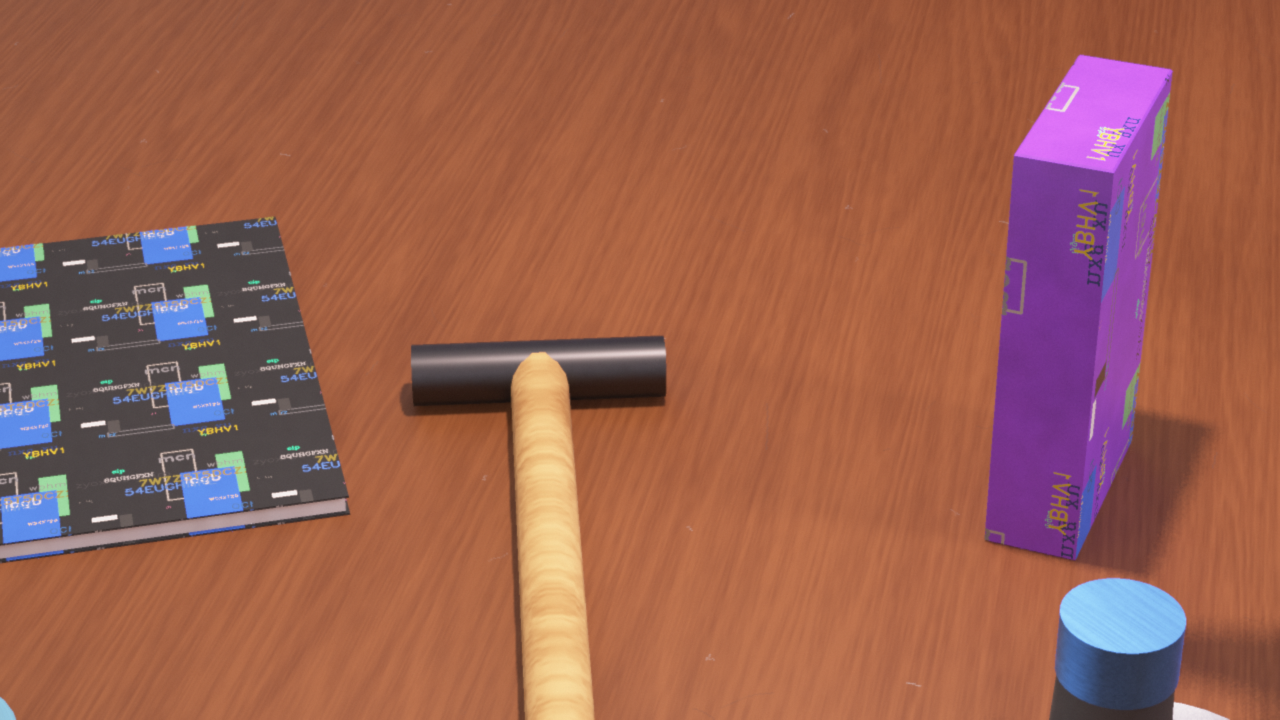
- What distance separates the box at (1075, 302) from the camera?
- about 98.9 cm
- Can you estimate how far the hammer at (545, 480) is from the point at (1163, 184)?
- about 42.8 cm
- Give me the range from the camera to the hammer at (545, 480).
- about 105.3 cm
- The point at (989, 353) — depth?
- about 118.4 cm
- How far from the camera would you say the point at (797, 199) is?
- about 131.2 cm
